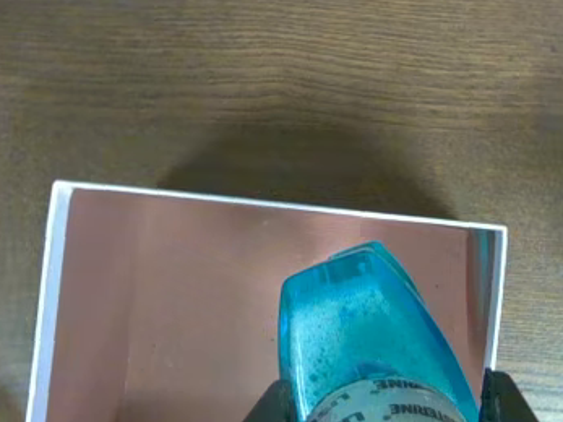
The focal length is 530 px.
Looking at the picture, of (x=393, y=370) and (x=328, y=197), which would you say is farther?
(x=328, y=197)

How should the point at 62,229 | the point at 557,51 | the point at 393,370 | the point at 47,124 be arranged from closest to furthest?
the point at 393,370 < the point at 62,229 < the point at 557,51 < the point at 47,124

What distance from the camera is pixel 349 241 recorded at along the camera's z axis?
30.9 cm

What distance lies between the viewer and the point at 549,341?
0.289m

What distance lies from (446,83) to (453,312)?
0.136m

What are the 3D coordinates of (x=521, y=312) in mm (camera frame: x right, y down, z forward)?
(141, 60, 292)

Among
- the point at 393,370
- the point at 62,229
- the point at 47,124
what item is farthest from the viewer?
the point at 47,124

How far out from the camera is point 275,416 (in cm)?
7.8

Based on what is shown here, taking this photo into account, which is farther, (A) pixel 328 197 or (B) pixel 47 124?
(B) pixel 47 124

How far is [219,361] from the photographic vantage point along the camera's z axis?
319 millimetres

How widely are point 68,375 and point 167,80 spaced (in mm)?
174

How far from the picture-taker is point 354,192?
31.1 cm

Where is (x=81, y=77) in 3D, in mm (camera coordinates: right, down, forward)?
(-119, -81, 340)

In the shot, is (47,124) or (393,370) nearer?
(393,370)

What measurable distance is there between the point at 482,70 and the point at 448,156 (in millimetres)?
56

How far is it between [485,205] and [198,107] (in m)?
0.181

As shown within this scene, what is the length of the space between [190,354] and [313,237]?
0.100 m

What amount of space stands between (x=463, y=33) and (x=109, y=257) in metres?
0.236

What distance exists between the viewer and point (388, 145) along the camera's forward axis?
0.309 meters

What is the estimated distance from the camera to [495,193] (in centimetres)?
29.8

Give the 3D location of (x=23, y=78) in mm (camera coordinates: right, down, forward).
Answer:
(-154, -80, 346)

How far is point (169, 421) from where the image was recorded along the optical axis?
1.054 feet

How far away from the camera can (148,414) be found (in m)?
0.323
